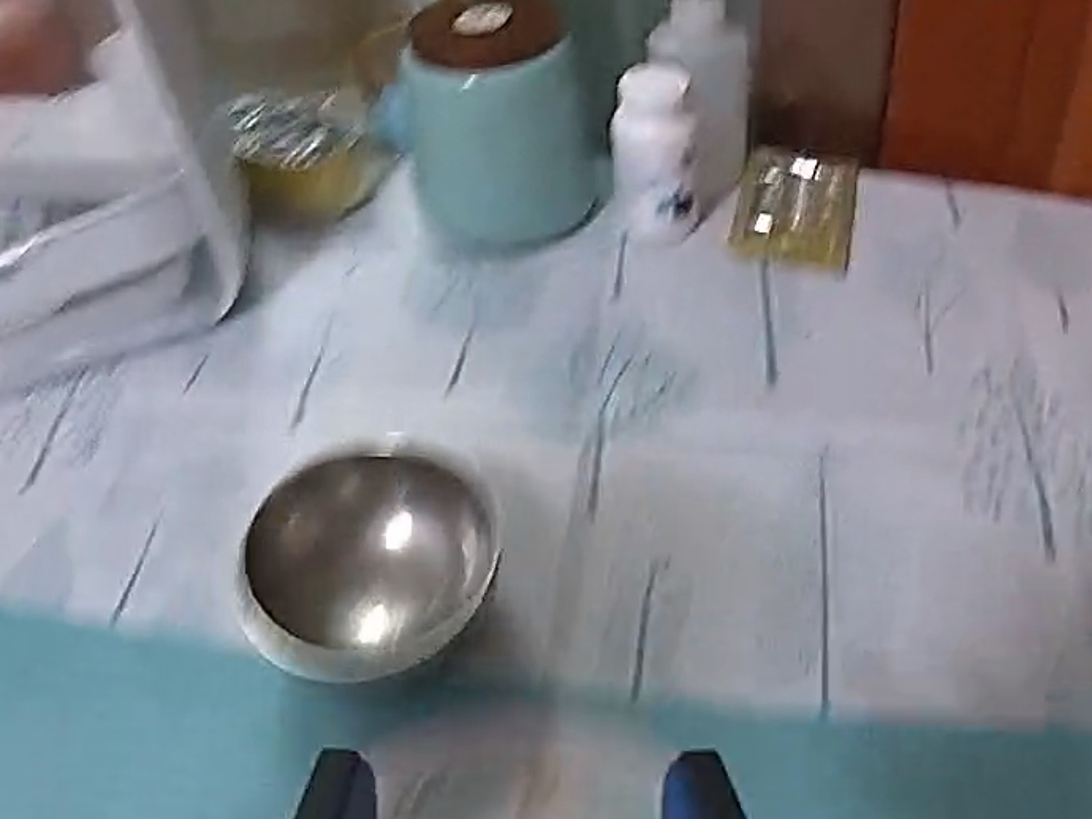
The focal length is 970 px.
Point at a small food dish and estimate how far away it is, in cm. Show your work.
Pixel: (367, 558)
Endpoints: (238, 585), (499, 541)
Size in pixels = √((499 - 238)² + (585 - 541)²) = 265 px
Actual size ≈ 11.1 cm
Distance from the camera = focal length × actual size / size in pixels = 970 × 11.1 / 265 = 40.6 cm
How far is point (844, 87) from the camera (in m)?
0.59
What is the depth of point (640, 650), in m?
0.41
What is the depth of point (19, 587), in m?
0.47
